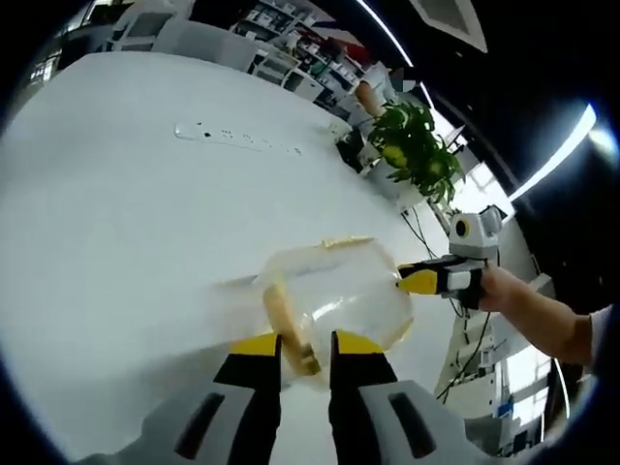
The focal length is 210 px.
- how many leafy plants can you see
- just one
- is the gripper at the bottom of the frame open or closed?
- It's open, with a visible gap between the two fingertips.
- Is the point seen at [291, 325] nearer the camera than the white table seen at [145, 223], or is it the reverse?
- The point seen at [291, 325].
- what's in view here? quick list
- A white table with a white power strip, a clear container with tan edge pieces, a potted plant, cables, a second yellow-tipped gripper held by a person, and chairs and shelves behind.
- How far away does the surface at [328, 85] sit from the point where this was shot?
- 388.8 cm.
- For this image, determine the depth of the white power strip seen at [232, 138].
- 29.8 cm.
